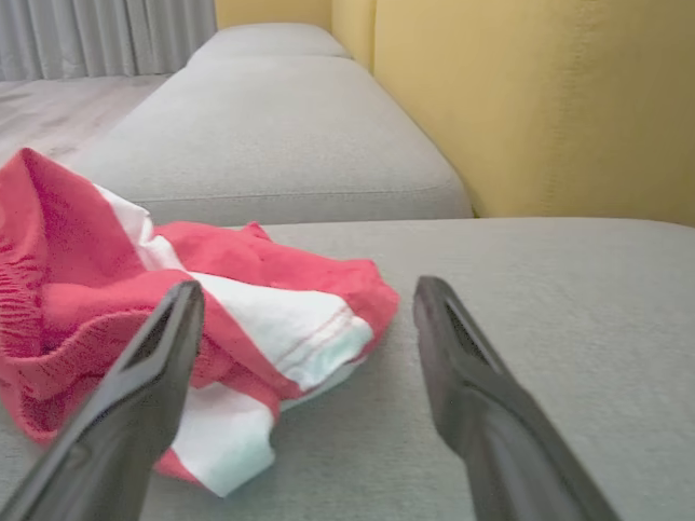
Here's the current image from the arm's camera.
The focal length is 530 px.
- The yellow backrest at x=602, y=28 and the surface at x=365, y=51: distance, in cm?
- 121.6 centimetres
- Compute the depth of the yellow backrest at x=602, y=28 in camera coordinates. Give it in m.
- 0.540 metres
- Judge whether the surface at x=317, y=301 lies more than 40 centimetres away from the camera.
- no
